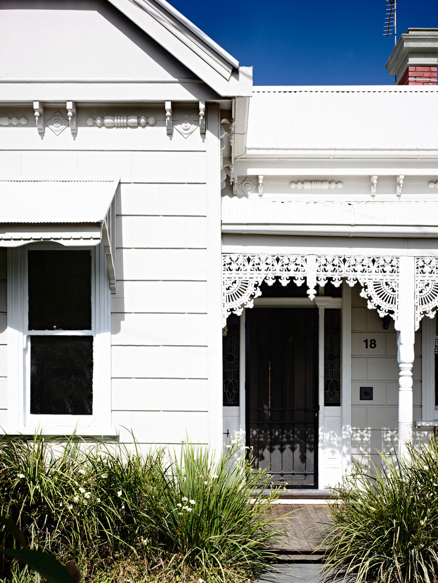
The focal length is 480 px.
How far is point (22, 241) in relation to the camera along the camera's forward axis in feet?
13.2

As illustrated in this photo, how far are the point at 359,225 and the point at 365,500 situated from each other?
7.93 feet

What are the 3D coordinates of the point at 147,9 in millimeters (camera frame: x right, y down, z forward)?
(-632, -2496, 4266)

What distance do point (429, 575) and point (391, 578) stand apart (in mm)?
308

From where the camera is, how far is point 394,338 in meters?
6.05

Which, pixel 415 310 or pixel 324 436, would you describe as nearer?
pixel 415 310

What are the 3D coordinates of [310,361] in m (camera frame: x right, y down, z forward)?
(1.18, 0.91, 6.21)

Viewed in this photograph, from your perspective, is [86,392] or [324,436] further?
[324,436]

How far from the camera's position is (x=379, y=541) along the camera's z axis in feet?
12.0

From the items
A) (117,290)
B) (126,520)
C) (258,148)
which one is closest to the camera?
(126,520)

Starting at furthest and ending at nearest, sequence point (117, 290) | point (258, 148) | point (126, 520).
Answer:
point (258, 148), point (117, 290), point (126, 520)

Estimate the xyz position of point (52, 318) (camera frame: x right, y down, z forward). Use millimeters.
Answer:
(-1572, 258, 4543)

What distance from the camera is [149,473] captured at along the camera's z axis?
3.92 metres

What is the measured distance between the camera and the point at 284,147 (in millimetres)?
5910

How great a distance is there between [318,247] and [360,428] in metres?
2.67

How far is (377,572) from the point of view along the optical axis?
143 inches

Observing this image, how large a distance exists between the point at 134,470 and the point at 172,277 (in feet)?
5.57

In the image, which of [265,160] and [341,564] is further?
[265,160]

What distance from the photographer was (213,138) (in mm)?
4512

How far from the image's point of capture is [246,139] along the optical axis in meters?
5.96

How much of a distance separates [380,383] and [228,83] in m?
3.99

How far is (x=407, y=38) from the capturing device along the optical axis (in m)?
8.17

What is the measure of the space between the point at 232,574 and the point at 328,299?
349 centimetres
